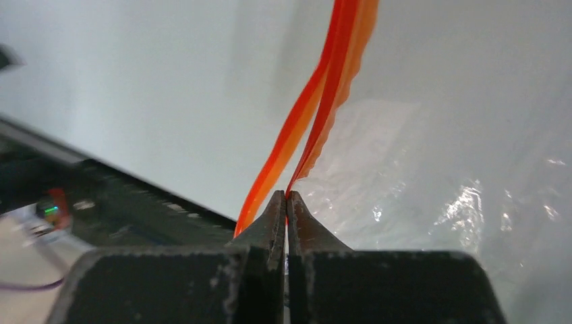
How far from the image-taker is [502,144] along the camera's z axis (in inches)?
9.70

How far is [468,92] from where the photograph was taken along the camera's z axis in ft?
0.797

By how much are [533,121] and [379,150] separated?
0.124 m

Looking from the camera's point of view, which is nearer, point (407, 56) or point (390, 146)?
point (407, 56)

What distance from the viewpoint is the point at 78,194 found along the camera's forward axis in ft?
1.235

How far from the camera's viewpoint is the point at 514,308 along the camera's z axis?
0.278 metres

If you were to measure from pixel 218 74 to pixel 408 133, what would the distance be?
0.193 metres

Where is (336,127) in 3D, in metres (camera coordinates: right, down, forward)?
(0.046, -0.034, 0.277)

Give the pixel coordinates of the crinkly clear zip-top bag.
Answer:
(411, 175)

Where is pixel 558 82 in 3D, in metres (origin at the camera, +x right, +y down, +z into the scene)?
(0.213, -0.064, 0.227)

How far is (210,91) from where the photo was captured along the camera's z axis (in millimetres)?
299

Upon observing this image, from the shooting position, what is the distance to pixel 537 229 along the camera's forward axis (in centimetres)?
25.6

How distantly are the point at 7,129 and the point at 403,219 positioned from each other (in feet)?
1.636

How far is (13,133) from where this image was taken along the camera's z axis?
1.229 ft

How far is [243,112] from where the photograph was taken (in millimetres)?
296

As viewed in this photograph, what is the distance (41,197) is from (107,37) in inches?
9.28

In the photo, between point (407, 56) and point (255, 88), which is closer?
point (407, 56)
